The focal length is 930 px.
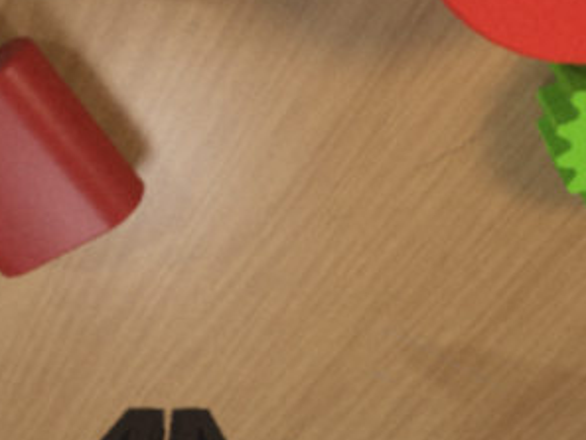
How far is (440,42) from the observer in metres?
0.189

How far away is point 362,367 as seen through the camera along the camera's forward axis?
24.0cm

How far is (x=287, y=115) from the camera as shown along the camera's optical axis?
19.8 cm

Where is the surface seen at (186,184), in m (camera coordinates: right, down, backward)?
(-0.024, -0.008, -0.206)

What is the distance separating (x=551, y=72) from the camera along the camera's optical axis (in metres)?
0.194

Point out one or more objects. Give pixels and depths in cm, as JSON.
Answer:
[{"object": "charger", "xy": [6, 150], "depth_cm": 17.9}]

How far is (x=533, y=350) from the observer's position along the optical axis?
238mm

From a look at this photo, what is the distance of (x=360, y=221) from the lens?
214 millimetres

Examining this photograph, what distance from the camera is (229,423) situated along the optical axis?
0.250 metres

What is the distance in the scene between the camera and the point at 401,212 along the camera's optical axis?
0.213 m

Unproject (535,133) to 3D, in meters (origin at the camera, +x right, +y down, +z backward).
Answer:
(0.052, -0.019, -0.202)
